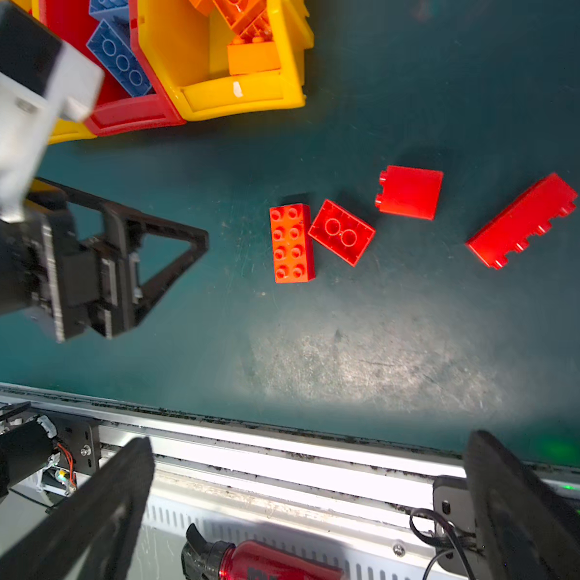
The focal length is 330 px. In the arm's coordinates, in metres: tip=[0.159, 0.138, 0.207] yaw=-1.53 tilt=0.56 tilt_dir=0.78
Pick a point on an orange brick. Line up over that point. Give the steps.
Orange brick: at (293, 260)
Spot straight below the gripper: (383, 317)
Offset right in the image: about -0.075 m
Offset up in the image: about 0.046 m
Image right, in the arm's axes = (cos(yaw), sin(yaw)) = (cos(-1.53), sin(-1.53)) = (0.041, -0.999)
Image up, in the arm's axes = (-sin(yaw), cos(yaw)) = (0.999, 0.041)
Move = offset right * image right + offset up * image up = -0.075 * (0.041, -0.999) + 0.046 * (0.999, 0.041) = (0.043, 0.077) m
Goal = tip + move = (0.159, 0.138) + (0.043, 0.077) = (0.202, 0.215) m
Distance to move = sqrt(0.043^2 + 0.077^2) = 0.088 m
Lined up already (within 0.02 m)? 0.088 >= 0.02, so no
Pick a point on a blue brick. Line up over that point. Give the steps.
Blue brick: at (109, 47)
Spot straight below the gripper: (383, 317)
Offset right in the image: about -0.255 m
Offset up in the image: about 0.239 m
Image right, in the arm's axes = (cos(yaw), sin(yaw)) = (cos(-1.53), sin(-1.53)) = (0.041, -0.999)
Image up, in the arm's axes = (-sin(yaw), cos(yaw)) = (0.999, 0.041)
Move = offset right * image right + offset up * image up = -0.255 * (0.041, -0.999) + 0.239 * (0.999, 0.041) = (0.228, 0.265) m
Goal = tip + move = (0.159, 0.138) + (0.228, 0.265) = (0.387, 0.403) m
Distance to move = sqrt(0.228^2 + 0.265^2) = 0.350 m
Lined up already (within 0.02 m)? 0.350 >= 0.02, so no
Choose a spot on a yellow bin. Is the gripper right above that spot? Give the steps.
Yellow bin: at (184, 41)
Spot straight below the gripper: (383, 317)
Offset right in the image: about -0.169 m
Offset up in the image: about 0.227 m
Image right, in the arm's axes = (cos(yaw), sin(yaw)) = (cos(-1.53), sin(-1.53)) = (0.041, -0.999)
Image up, in the arm's axes = (-sin(yaw), cos(yaw)) = (0.999, 0.041)
Move = offset right * image right + offset up * image up = -0.169 * (0.041, -0.999) + 0.227 * (0.999, 0.041) = (0.220, 0.178) m
Goal = tip + move = (0.159, 0.138) + (0.220, 0.178) = (0.379, 0.316) m
Distance to move = sqrt(0.220^2 + 0.178^2) = 0.283 m
Lined up (within 0.02 m)? 0.283 >= 0.02, so no
